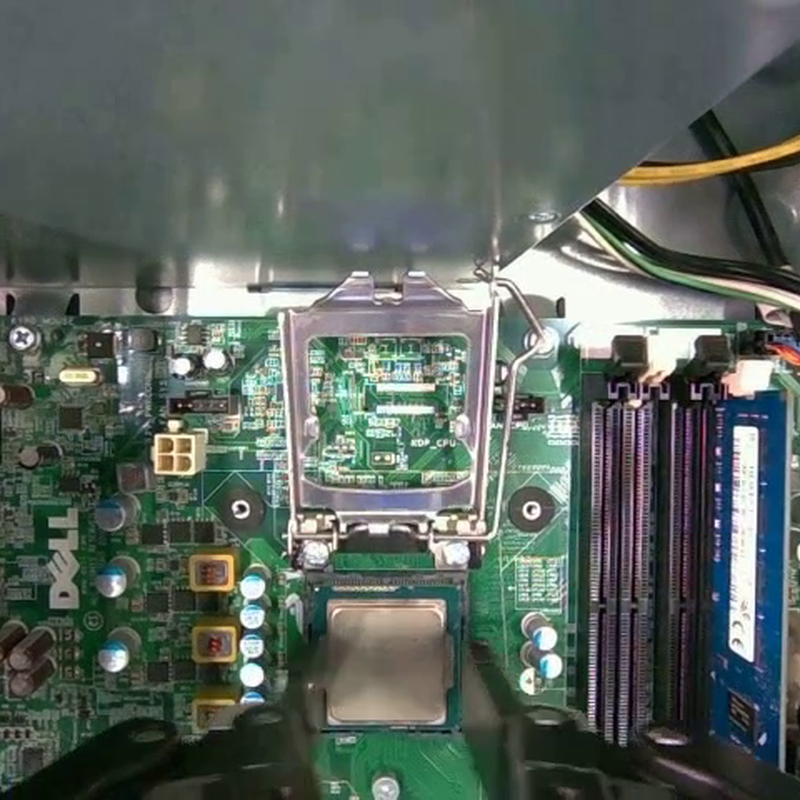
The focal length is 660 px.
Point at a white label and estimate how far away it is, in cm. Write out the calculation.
Pixel: (745, 437)
Edges: (742, 657), (746, 427)
Apparent span = √((746 − 742)² + (657 − 427)²) = 230 px
Real span ≈ 5.3 cm
Depth = focal length × real span / apparent span = 660 × 5.3 / 230 = 15.2 cm
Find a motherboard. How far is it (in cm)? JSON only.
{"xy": [124, 570], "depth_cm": 16.9}
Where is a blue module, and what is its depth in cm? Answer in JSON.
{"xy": [749, 584], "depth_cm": 14.9}
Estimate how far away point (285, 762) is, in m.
0.095
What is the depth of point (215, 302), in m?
0.175
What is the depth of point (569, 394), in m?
0.171
